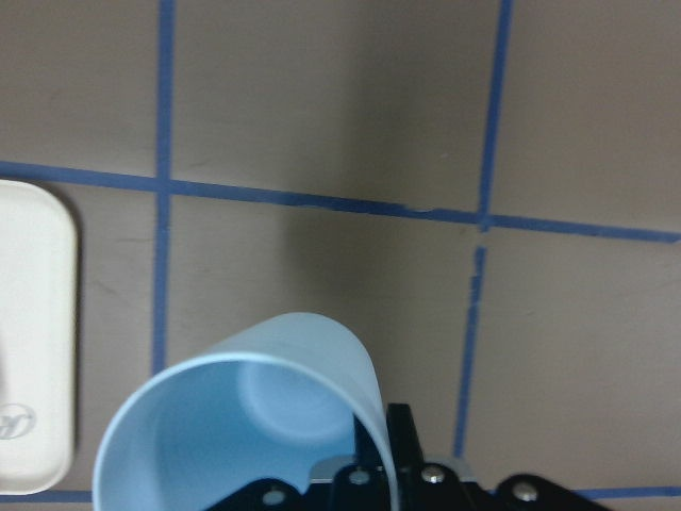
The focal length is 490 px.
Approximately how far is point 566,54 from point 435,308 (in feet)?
0.727

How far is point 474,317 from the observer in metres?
0.402

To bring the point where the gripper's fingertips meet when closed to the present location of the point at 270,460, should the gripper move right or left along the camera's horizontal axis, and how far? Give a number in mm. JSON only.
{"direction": "left", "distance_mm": 43}

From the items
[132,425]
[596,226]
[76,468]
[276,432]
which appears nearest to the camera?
[132,425]

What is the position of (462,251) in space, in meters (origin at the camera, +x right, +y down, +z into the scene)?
(0.094, -0.004, 0.391)

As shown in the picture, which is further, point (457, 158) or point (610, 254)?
point (610, 254)

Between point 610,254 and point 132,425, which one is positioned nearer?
point 132,425

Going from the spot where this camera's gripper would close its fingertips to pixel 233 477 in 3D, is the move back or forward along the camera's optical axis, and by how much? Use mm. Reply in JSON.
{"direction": "forward", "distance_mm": 31}

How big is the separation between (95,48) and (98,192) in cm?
9.4

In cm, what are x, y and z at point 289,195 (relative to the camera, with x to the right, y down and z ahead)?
(-3.9, -4.5, 36.1)

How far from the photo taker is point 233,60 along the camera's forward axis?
0.340 m

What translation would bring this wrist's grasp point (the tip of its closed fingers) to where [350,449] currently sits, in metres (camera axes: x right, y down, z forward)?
(-0.009, 0.025, 0.052)

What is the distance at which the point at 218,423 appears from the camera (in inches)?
7.98

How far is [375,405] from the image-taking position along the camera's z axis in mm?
152

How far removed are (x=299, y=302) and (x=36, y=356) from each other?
0.188m

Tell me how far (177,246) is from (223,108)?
4.06 inches

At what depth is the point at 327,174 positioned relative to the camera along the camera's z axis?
36.4cm

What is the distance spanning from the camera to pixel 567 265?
0.409 metres

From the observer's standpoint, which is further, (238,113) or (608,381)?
(608,381)

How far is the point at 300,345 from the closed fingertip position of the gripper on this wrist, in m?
0.040

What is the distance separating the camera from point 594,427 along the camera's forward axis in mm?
438

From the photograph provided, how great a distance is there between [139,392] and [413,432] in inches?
3.15

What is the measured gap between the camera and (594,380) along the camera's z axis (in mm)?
431

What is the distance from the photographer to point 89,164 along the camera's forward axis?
335mm

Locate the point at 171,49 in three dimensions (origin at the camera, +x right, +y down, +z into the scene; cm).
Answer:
(-11.6, -14.0, 33.2)

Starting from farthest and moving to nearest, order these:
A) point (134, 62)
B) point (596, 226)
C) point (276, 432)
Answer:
point (596, 226) > point (134, 62) > point (276, 432)

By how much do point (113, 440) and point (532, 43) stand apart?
381 mm
